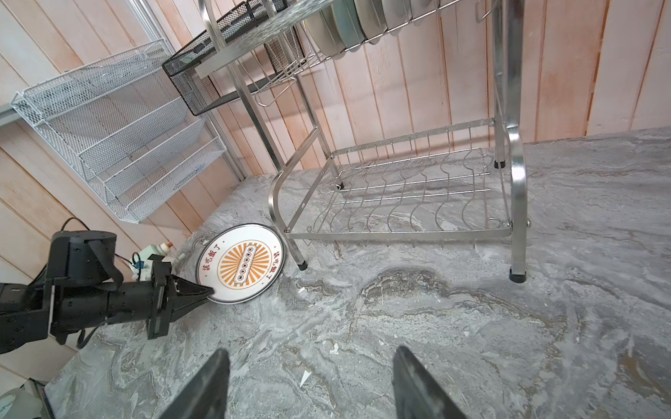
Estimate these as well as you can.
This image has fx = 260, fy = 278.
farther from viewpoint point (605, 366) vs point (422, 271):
Point (422, 271).
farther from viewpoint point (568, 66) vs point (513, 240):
Point (568, 66).
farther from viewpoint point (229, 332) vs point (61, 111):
Point (61, 111).
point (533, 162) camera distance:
0.47 metres.
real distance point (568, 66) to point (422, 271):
0.39 metres.
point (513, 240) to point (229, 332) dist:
0.42 metres.
